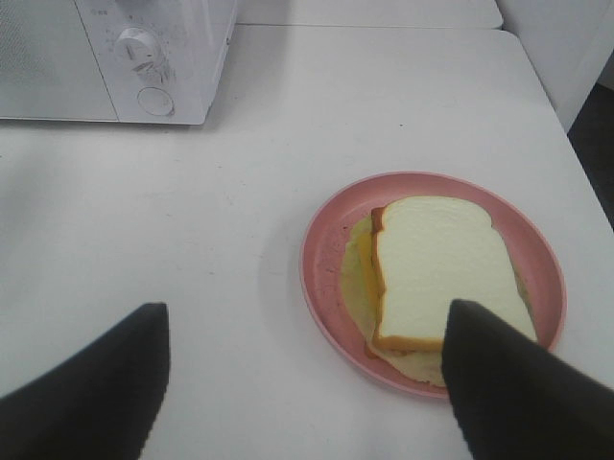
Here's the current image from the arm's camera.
> Looking at this photo, what's the depth of the pink plate at (326, 225)?
The pink plate at (326, 225) sits about 43.0 centimetres away.
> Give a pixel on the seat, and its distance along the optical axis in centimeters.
I'd need a view that shows the seat, and this one doesn't.
> Identify the one closer to the camera: the sandwich or the spot at (433, 81).
The sandwich is closer to the camera.
> Looking at this photo, what's the depth of the spot at (253, 229)?
Approximately 44.6 centimetres.
